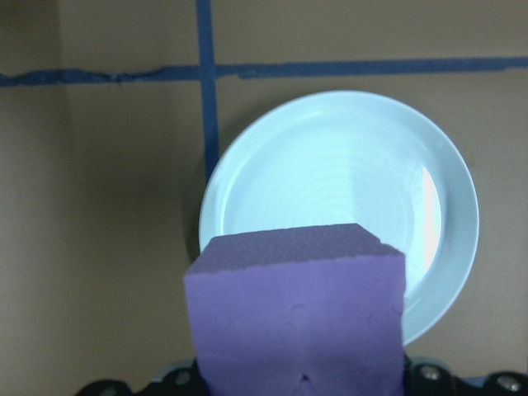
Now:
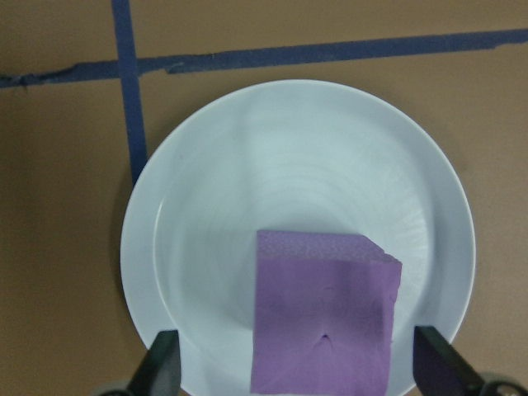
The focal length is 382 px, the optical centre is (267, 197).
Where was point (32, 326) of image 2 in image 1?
[82, 269]
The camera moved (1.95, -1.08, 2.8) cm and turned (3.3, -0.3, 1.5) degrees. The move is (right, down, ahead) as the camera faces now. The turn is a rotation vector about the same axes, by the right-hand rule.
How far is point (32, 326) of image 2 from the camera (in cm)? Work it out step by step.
Same point in image 1: (82, 269)
Lens distortion: small
Corrected for the turn = (82, 269) rotated by (-3.3, 0.3, -1.5) degrees = (84, 297)
Disparity in x = 84 − 32 = 52 px
Pixels from centre = 84 − 267 = -183 px
Depth = (focal length × move right − pixels from centre × move ahead) ÷ disparity = (382 × 1.95 − (-183) × 2.8) ÷ 52 = (744.9 − (-512.4)) ÷ 52 = 1257.3 ÷ 52 = 24.2 cm
